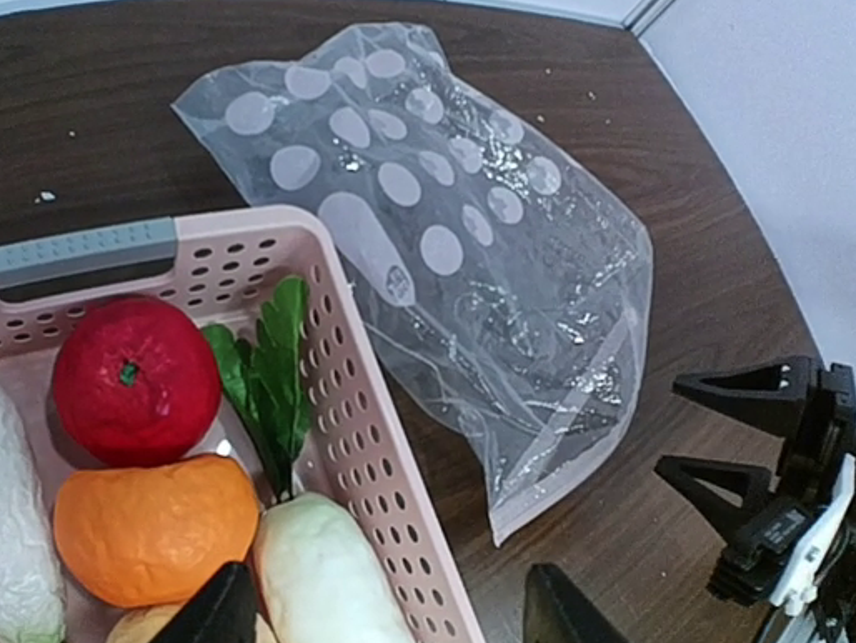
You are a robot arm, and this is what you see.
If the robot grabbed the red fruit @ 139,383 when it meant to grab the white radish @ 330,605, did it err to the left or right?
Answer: Left
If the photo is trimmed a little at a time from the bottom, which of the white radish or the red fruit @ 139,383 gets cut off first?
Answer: The white radish
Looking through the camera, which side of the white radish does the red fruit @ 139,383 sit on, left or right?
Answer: Left
